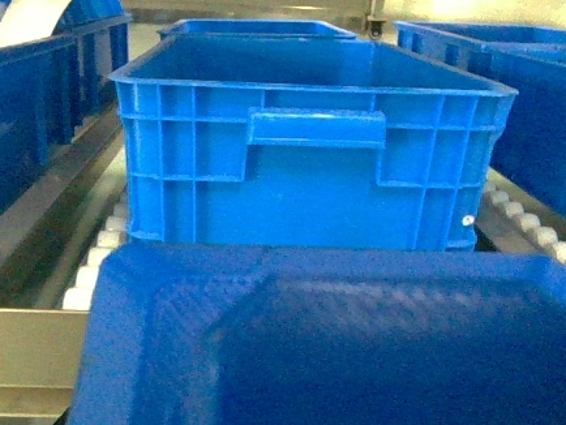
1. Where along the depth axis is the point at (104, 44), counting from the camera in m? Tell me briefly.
Its depth is about 0.976 meters.
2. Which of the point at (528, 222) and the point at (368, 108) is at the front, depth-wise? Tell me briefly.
The point at (368, 108), it seems.
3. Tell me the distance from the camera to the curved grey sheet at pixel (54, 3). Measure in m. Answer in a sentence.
The curved grey sheet at pixel (54, 3) sits about 0.676 meters away.
